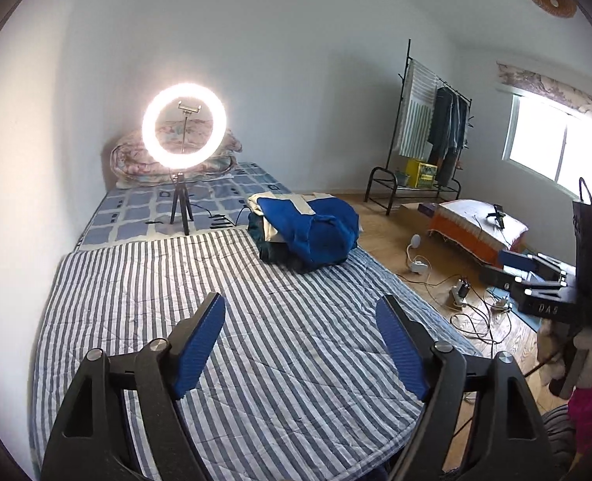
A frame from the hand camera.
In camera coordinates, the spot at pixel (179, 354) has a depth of 7.6 cm.
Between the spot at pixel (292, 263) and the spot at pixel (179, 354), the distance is 58.3 cm.
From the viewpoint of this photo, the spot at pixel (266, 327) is 45.9 cm away.
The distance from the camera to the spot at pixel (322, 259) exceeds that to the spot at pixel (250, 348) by 23.9 cm.
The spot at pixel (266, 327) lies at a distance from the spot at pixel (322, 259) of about 26.0 cm.
